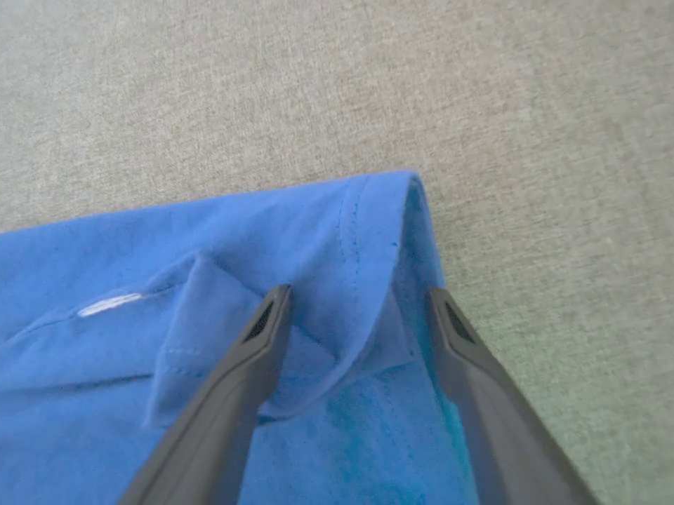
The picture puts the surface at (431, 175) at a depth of 11.7 cm.
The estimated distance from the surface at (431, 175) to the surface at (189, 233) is 8.5 cm.
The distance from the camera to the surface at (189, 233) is 12.2 cm.
